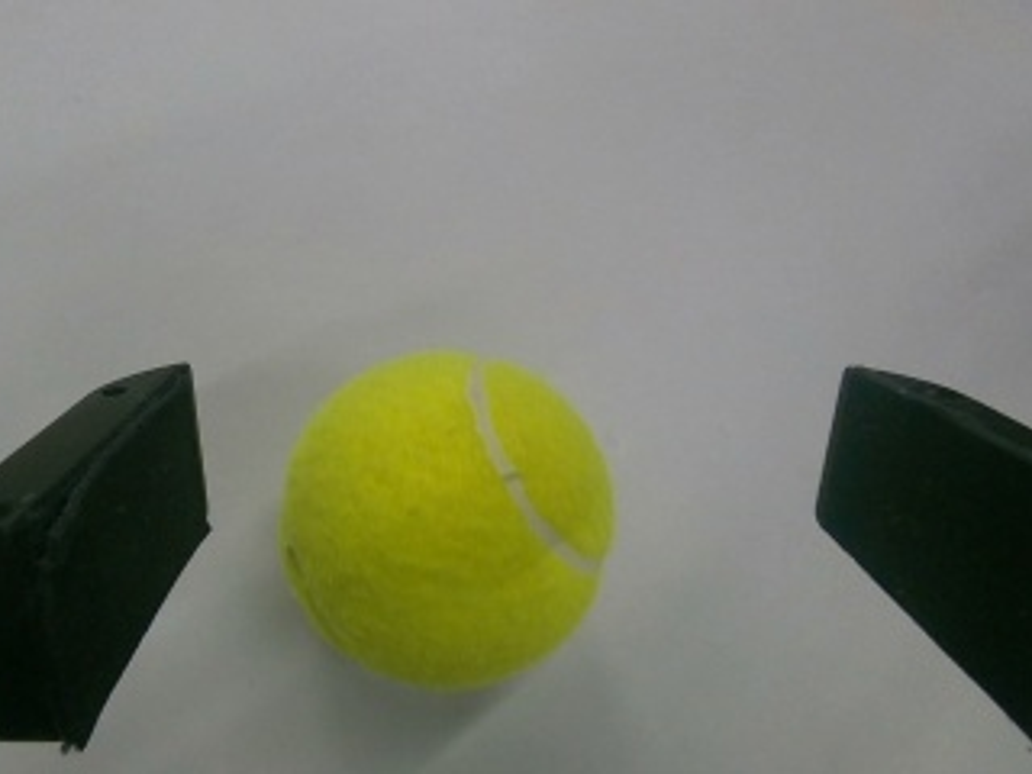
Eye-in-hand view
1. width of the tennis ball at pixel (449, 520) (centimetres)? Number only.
6.1
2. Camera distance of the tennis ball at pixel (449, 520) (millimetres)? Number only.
114
